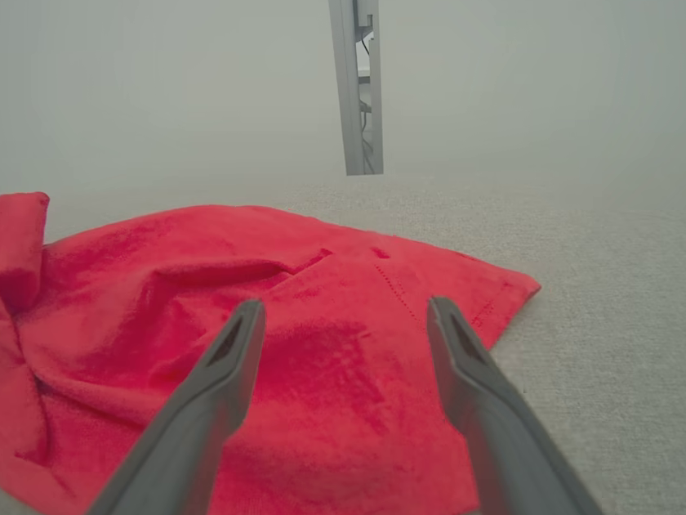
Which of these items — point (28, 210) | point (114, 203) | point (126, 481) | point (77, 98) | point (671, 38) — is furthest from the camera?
point (77, 98)

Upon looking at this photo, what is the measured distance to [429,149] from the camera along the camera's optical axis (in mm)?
741

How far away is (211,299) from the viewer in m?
0.25

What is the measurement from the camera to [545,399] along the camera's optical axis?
0.602ft

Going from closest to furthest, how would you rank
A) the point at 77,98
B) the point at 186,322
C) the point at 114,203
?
the point at 186,322, the point at 114,203, the point at 77,98

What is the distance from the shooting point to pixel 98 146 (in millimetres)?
829

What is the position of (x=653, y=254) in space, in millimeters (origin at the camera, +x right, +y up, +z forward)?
(208, 2, 268)

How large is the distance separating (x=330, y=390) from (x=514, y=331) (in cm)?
10.6

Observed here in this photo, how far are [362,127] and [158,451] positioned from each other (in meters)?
0.73

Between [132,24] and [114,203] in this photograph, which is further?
[132,24]

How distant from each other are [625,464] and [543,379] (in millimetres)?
47

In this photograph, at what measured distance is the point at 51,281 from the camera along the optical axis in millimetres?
270

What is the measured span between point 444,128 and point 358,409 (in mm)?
630

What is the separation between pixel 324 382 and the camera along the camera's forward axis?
19.6 cm

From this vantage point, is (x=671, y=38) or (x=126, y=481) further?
(x=671, y=38)

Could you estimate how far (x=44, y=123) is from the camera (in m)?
0.82

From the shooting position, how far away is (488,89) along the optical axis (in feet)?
2.20

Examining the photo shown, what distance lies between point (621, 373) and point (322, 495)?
151mm

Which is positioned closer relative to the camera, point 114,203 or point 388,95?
point 114,203

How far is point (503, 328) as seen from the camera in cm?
22.1

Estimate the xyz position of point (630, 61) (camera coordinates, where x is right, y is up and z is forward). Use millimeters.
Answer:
(433, 295, 611)

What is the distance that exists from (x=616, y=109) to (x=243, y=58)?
0.62m

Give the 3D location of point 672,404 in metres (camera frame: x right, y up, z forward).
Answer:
(0.147, -0.066, 0.175)
